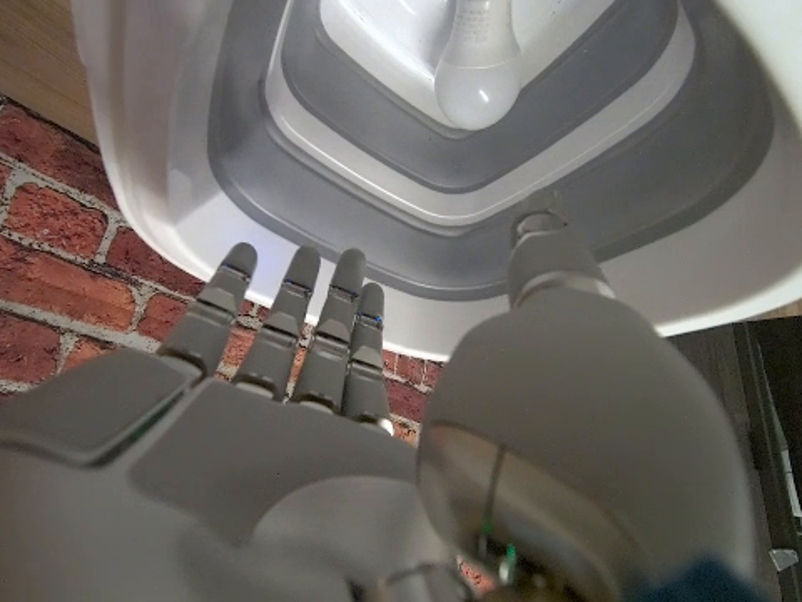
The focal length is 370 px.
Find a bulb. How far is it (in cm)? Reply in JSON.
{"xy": [478, 81], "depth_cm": 23.6}
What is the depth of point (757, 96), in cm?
13.3
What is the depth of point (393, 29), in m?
0.261
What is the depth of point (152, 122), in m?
0.126
